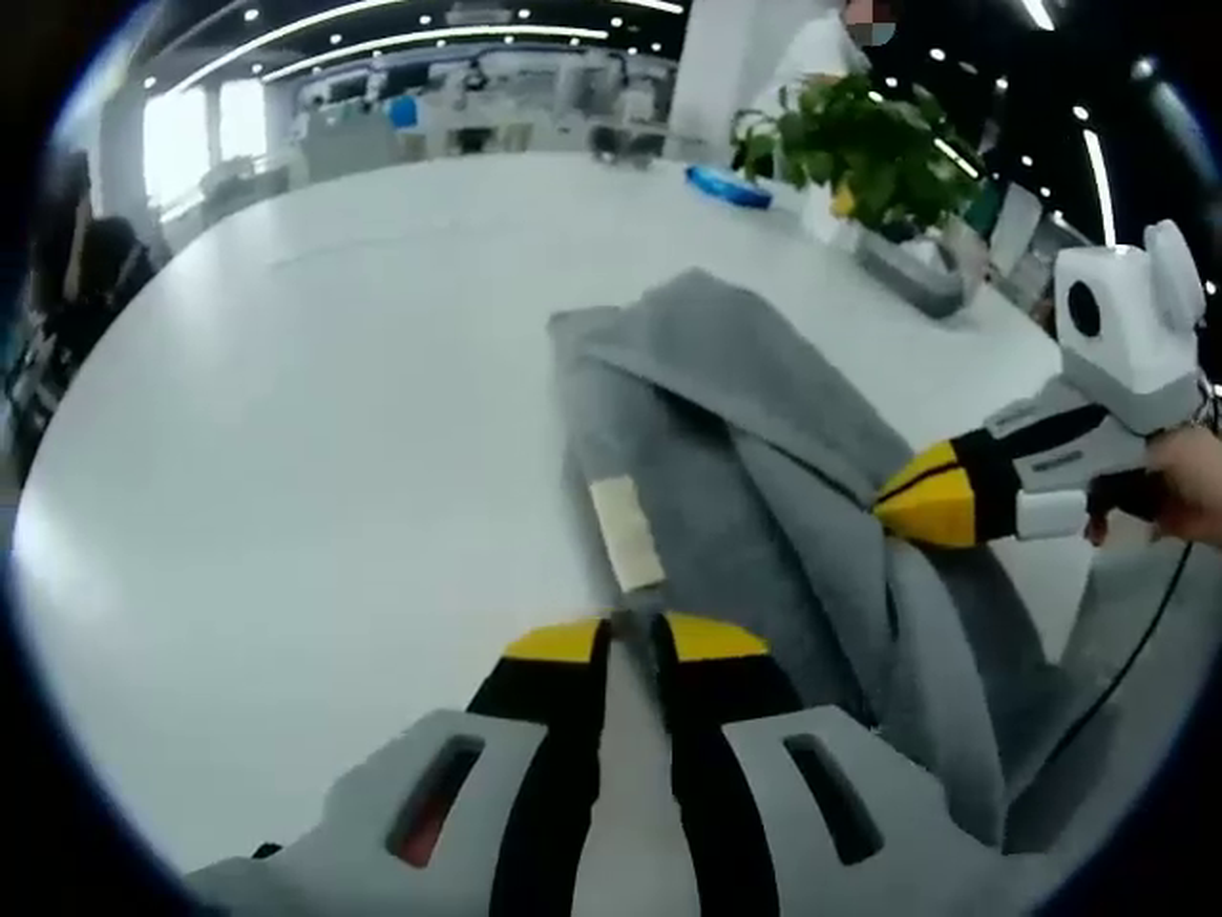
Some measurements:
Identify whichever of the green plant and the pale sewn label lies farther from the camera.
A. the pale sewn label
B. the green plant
B. the green plant

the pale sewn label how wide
1.6 cm.

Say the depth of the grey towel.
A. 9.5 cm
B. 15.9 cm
B. 15.9 cm

